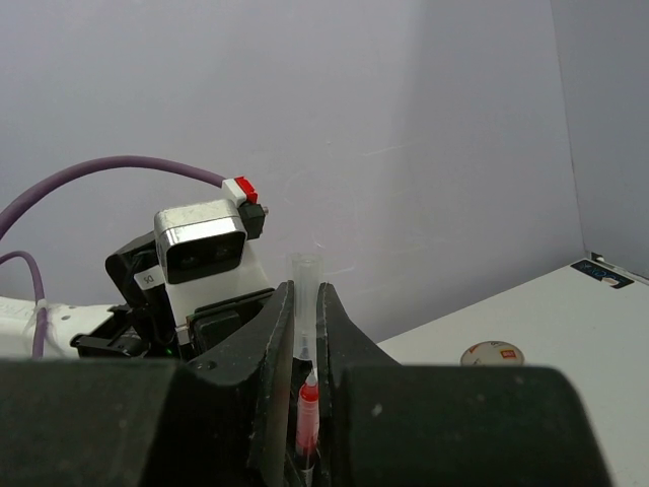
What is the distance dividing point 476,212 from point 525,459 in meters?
0.76

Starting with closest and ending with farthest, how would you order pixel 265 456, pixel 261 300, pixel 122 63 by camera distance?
1. pixel 265 456
2. pixel 261 300
3. pixel 122 63

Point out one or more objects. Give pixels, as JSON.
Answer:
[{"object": "clear cap", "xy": [304, 271]}]

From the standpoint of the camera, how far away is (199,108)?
61.9cm

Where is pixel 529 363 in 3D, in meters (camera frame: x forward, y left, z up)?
(0.568, -0.295, -0.165)

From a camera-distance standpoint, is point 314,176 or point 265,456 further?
point 314,176

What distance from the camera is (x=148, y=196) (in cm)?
64.3

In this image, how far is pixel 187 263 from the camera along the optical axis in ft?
0.68

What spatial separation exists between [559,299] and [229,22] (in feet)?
2.27

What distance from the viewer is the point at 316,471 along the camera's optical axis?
0.19 meters

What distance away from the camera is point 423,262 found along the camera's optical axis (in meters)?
0.75

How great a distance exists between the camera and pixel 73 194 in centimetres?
62.5

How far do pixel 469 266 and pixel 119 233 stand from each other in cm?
63.4

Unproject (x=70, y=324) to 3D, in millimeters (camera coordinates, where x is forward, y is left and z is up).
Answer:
(332, 215, -63)

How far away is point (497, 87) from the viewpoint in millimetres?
670

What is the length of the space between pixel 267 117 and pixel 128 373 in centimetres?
64.8

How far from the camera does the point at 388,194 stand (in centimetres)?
70.4
